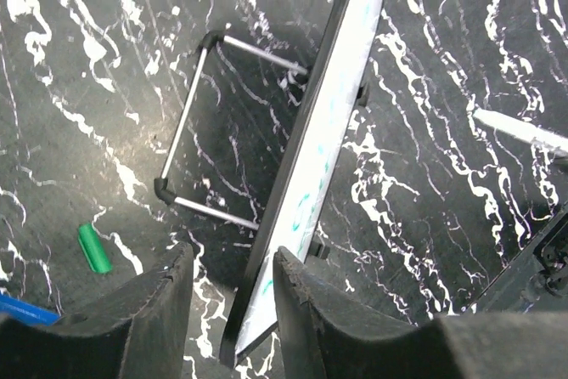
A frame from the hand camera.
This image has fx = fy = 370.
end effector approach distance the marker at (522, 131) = 10.0 centimeters
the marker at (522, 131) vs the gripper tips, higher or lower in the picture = higher
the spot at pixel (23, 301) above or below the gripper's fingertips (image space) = below
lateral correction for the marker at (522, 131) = right
